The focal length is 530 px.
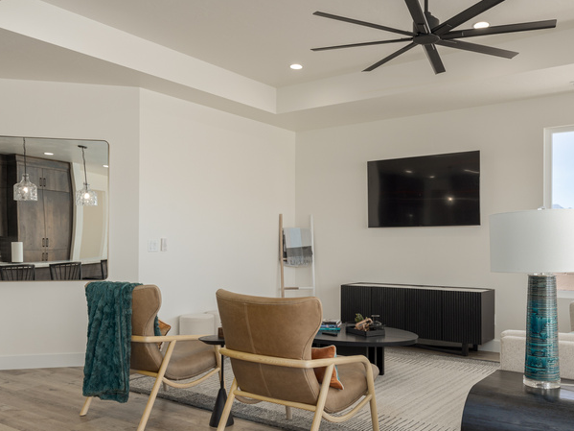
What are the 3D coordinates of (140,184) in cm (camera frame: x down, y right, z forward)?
(-28, -139, 538)

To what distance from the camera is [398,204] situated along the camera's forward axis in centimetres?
622

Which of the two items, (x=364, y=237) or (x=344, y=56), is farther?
(x=364, y=237)

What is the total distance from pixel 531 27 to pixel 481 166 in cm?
264

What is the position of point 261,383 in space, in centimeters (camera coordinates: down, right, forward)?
(87, -13, 275)

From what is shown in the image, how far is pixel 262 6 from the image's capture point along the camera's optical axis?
4216mm

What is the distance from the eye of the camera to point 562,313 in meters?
5.06

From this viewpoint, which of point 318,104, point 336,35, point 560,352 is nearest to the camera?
point 560,352

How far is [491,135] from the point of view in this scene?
5.62 meters

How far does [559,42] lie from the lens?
4.37 metres

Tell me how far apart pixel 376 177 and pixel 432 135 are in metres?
0.84

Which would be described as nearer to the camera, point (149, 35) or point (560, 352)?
point (560, 352)

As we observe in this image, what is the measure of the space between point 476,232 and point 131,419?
3.92 metres

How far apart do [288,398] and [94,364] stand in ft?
4.81

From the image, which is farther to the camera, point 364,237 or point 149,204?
point 364,237

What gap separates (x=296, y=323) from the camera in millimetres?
2552

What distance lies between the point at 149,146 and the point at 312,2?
226 centimetres

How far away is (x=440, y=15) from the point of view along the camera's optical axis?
4248mm

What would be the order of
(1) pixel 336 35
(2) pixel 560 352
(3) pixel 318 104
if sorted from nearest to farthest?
(2) pixel 560 352
(1) pixel 336 35
(3) pixel 318 104

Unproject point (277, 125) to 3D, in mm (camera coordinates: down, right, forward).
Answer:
(-1129, -95, 6864)

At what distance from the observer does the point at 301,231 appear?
696 cm

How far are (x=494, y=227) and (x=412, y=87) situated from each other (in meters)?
3.40

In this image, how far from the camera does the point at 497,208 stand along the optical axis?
5547mm
